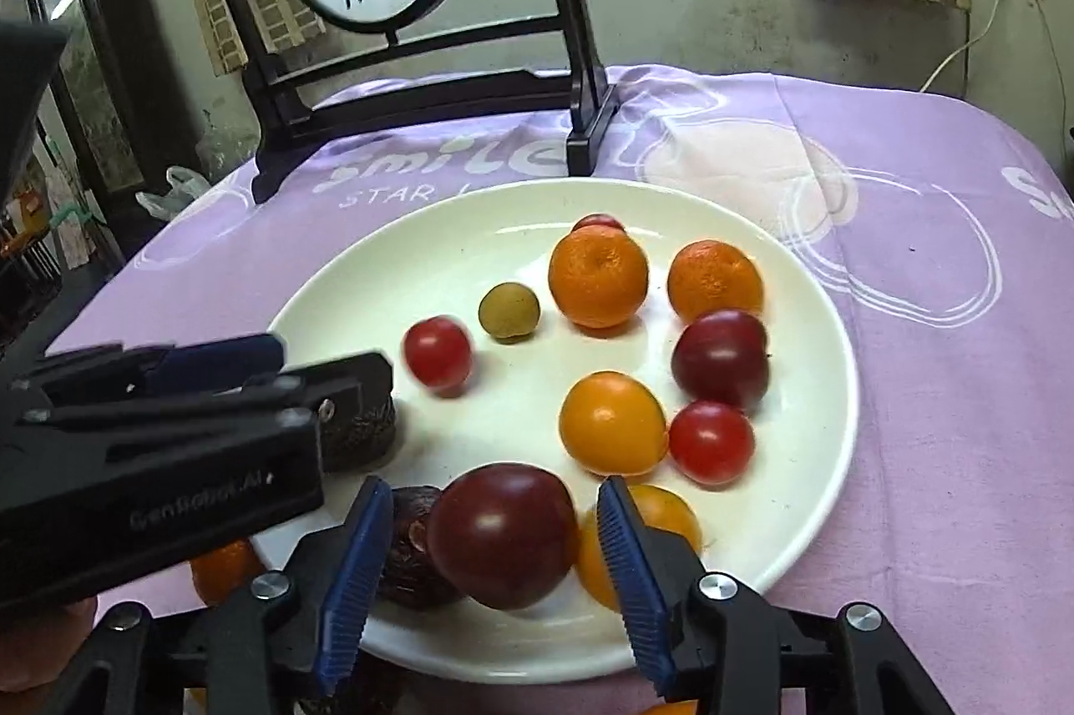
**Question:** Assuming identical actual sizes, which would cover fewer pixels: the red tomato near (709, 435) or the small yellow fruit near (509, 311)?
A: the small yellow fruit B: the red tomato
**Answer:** A

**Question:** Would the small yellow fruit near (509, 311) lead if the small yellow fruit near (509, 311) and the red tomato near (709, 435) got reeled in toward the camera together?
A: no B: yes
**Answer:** A

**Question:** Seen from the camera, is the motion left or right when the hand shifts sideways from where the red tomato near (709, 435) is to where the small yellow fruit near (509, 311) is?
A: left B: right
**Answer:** A

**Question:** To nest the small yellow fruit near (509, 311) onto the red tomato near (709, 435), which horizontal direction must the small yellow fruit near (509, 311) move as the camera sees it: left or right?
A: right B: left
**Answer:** A

